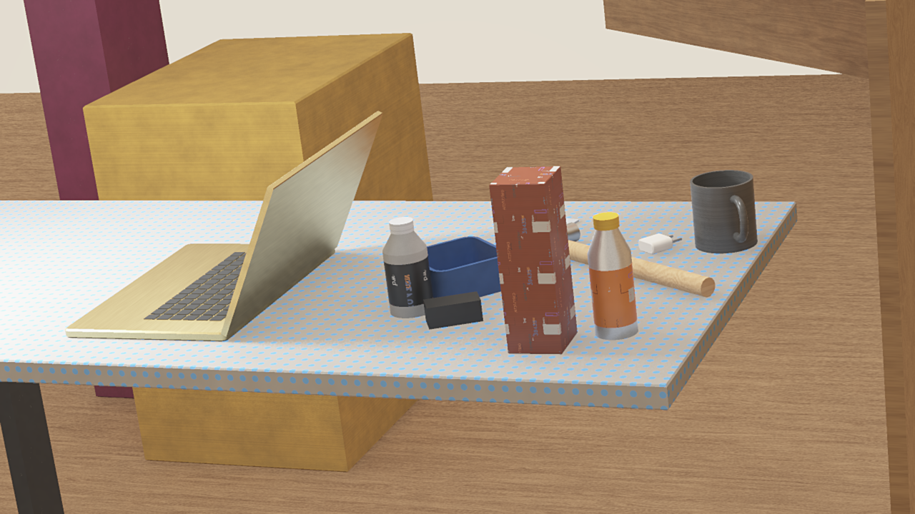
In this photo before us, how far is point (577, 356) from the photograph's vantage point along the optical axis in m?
2.26

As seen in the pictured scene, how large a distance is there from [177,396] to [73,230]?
1203 millimetres

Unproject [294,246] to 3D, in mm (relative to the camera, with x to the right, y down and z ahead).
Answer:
(-210, -13, 2537)

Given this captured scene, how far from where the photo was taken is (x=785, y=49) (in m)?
7.03

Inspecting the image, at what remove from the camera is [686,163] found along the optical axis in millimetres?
5955

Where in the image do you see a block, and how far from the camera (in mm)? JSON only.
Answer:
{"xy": [453, 310], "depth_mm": 2395}

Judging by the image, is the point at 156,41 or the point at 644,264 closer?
the point at 644,264

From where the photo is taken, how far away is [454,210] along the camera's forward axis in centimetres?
286.5

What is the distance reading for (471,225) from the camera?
278.9 centimetres

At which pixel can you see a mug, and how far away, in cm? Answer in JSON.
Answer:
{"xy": [723, 211], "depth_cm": 252.6}

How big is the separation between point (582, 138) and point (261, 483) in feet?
8.53

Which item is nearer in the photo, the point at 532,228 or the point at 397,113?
the point at 532,228

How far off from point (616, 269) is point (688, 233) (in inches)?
15.61

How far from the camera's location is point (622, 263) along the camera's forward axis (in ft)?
7.44

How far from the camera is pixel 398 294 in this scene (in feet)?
8.00

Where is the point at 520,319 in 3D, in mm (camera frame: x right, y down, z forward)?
(72, 72, 2270)

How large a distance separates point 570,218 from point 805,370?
5.486 ft

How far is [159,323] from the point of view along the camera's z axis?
8.203 feet

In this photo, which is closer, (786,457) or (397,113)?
(786,457)
